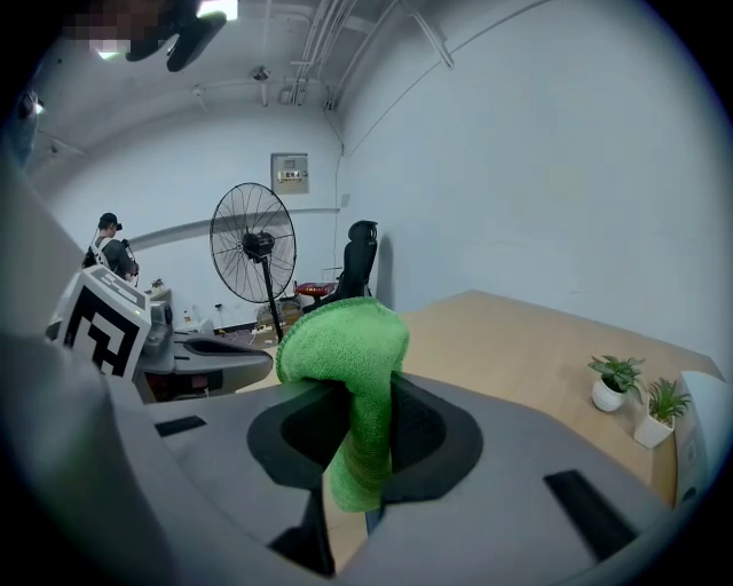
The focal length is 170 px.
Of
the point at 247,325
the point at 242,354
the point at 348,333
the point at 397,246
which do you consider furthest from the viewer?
the point at 247,325

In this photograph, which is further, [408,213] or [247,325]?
[247,325]

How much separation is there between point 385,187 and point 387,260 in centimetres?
64.6

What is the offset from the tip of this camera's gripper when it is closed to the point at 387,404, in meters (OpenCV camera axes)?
(0.018, 0.012, -0.021)

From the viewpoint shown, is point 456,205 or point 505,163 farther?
point 456,205

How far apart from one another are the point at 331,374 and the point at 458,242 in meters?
0.98

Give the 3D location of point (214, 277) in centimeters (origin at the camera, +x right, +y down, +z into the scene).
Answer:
(-201.0, -13.1, 186.6)

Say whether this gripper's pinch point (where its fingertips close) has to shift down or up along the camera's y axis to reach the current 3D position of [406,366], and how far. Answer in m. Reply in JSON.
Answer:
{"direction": "down", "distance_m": 0.098}

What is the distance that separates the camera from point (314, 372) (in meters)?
0.08

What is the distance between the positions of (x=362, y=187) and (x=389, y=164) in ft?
1.80

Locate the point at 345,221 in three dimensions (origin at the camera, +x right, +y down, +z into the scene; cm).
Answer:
(-28.8, -88.4, 223.1)

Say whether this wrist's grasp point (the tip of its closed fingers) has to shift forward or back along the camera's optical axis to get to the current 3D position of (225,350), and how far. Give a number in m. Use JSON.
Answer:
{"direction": "forward", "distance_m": 0.051}

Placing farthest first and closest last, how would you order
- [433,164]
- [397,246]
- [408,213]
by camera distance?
[397,246]
[408,213]
[433,164]

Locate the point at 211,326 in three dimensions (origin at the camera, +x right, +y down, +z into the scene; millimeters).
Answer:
(-2142, 543, 1894)

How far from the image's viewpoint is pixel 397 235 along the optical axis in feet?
4.42

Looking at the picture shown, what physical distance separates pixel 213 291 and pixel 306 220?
1591 millimetres

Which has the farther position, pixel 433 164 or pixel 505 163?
pixel 433 164

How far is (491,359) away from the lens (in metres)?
0.28

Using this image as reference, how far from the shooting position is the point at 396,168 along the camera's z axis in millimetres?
1197

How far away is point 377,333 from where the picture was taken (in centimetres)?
9.8

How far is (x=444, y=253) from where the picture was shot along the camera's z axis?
0.97 metres

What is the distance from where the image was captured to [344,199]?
7.131 feet

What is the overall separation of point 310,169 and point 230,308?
7.108 feet

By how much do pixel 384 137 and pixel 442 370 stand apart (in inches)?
68.50

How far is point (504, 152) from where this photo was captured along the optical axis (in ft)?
1.69

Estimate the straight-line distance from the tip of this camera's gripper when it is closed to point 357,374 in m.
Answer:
0.03

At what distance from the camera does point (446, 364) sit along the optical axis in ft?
0.98
